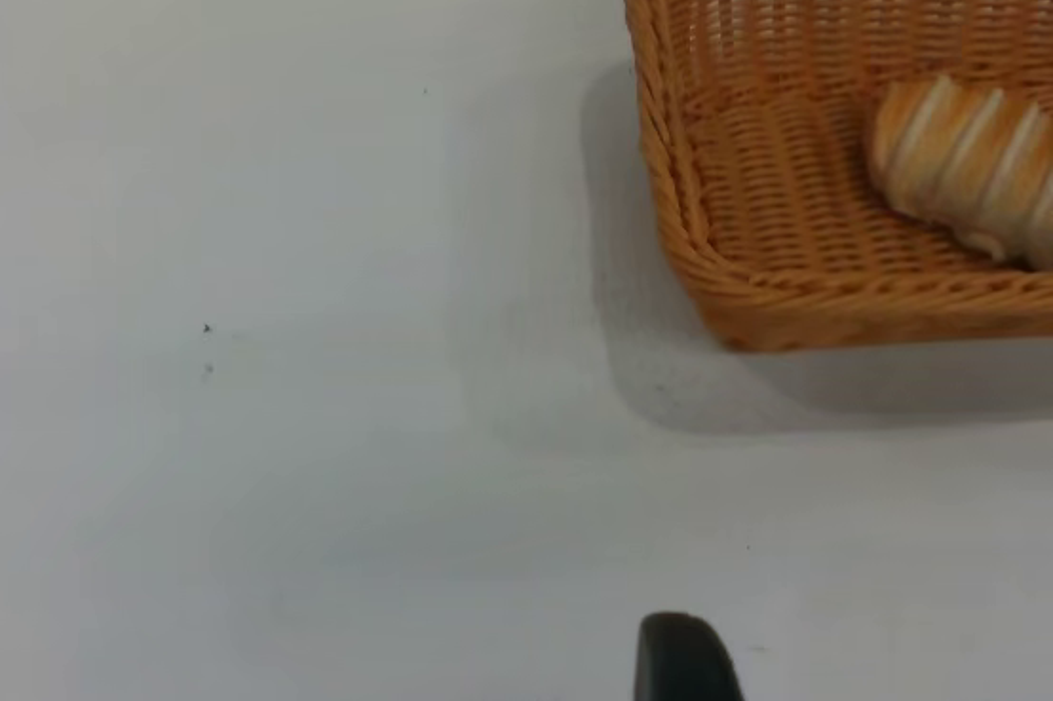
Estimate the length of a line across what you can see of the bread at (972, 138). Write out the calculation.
Actual span ~ 6.0 cm
Endpoints: (953, 233), (984, 86)
Span in the image = sqrt((984 - 953)**2 + (233 - 86)**2) = 150 px
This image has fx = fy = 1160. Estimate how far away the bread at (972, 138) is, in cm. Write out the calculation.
Depth = focal length * actual span / span in the image = 1160 * 6.0 / 150 = 46.4 cm
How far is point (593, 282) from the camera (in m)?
0.521
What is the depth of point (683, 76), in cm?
54.1
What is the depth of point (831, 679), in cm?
43.8
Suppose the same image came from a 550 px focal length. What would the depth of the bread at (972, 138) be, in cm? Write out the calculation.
Depth = focal length * actual span / span in the image = 550 * 6.0 / 150 = 22.0 cm
